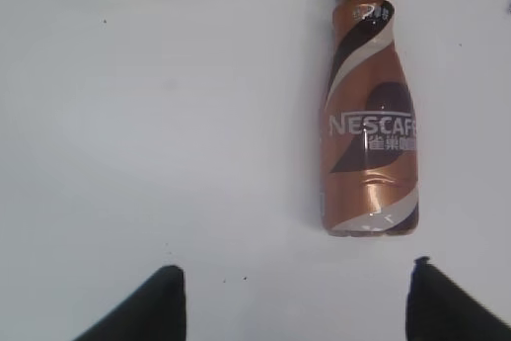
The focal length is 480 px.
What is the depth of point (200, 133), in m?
0.30
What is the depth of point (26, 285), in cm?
28.4
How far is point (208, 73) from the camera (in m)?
0.31
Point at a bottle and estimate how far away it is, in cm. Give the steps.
Position in the image: (368, 114)
Opposite edges: (326, 96), (409, 95)
Size in pixels = √((409 − 326)² + (96 − 95)²) = 83 px
Actual size ≈ 4.7 cm
Depth = focal length × actual size ÷ size in pixels = 480 × 4.7 ÷ 83 = 27.2 cm
